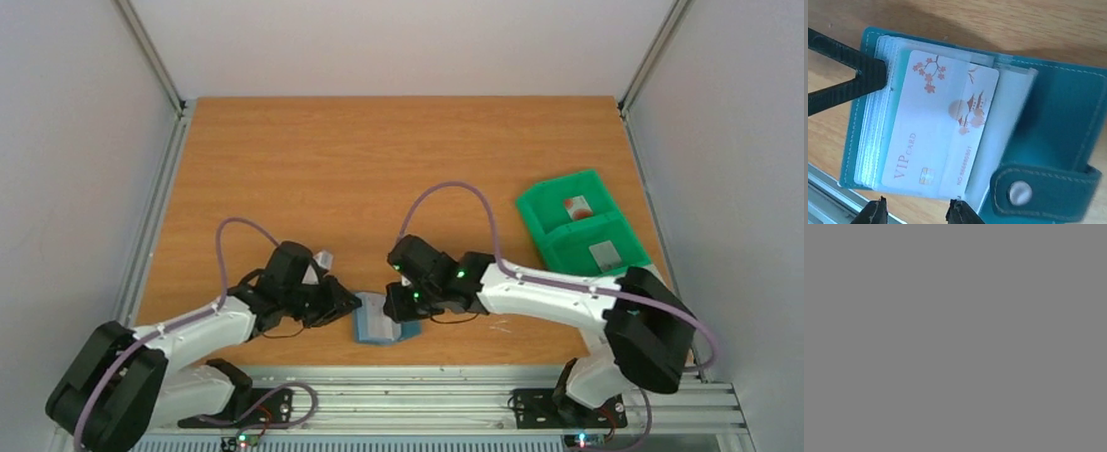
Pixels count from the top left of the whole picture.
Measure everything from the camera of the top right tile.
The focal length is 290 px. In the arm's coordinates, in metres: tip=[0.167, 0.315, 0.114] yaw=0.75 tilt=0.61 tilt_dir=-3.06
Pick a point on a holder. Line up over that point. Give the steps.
Holder: pixel (1064, 131)
Where the gripper would land: (988, 159)
Gap right in the picture ≈ 0.041 m
Gap up in the picture ≈ 0.022 m
Picture right, in the arm's axes = (cos(yaw), sin(yaw)) = (cos(0.75), sin(0.75)) = (0.732, 0.682)
Picture up, in the arm's axes = (-sin(yaw), cos(yaw)) = (-0.682, 0.732)
Move = gap right · picture right + gap up · picture up = 0.041 · (0.732, 0.682) + 0.022 · (-0.682, 0.732) = (0.015, 0.044) m
Goal = tip + move = (0.167, 0.315) + (0.015, 0.044) = (0.182, 0.359) m
Distance to move = √(0.015² + 0.044²) = 0.046 m
Lined up already (within 0.02 m)? 0.046 ≥ 0.02, so no
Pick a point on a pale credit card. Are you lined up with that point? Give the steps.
Pale credit card: pixel (940, 124)
Where the gripper would land: (988, 159)
Gap right in the picture ≈ -0.028 m
Gap up in the picture ≈ 0.020 m
Picture right, in the arm's axes = (cos(yaw), sin(yaw)) = (cos(0.75), sin(0.75)) = (0.732, 0.682)
Picture up, in the arm's axes = (-sin(yaw), cos(yaw)) = (-0.682, 0.732)
Move = gap right · picture right + gap up · picture up = -0.028 · (0.732, 0.682) + 0.020 · (-0.682, 0.732) = (-0.034, -0.004) m
Goal = tip + move = (0.167, 0.315) + (-0.034, -0.004) = (0.133, 0.311) m
Distance to move = √((-0.034)² + (-0.004)²) = 0.034 m
Lined up (within 0.02 m)? 0.034 ≥ 0.02, so no
